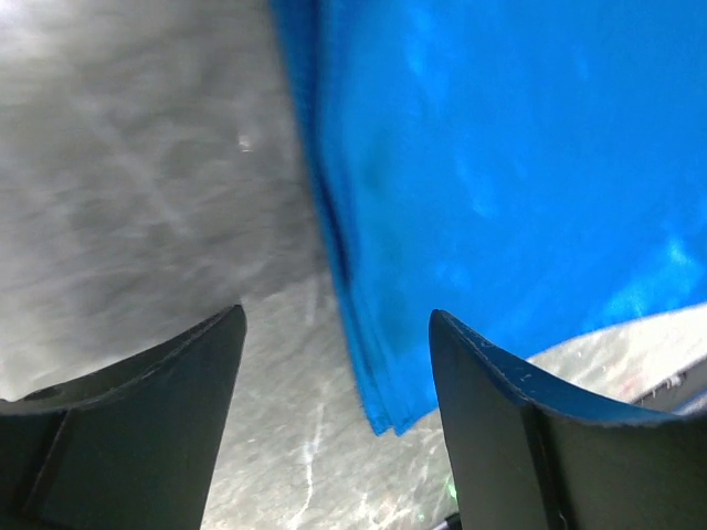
closer to viewer point (x=161, y=478) vs point (x=275, y=197): point (x=161, y=478)
sensor-to-point (x=347, y=430) distance (centimeters): 21.7
depth reading for point (x=254, y=426) (centimeters): 18.8
nearest to cam (point (x=171, y=356)|point (x=597, y=221)): point (x=171, y=356)
